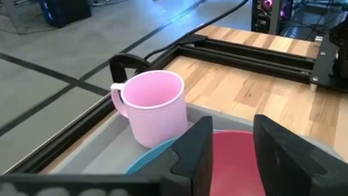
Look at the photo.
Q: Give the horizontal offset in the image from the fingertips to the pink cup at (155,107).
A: left by 0.081 m
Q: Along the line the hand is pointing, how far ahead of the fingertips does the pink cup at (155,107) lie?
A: 0.197 m
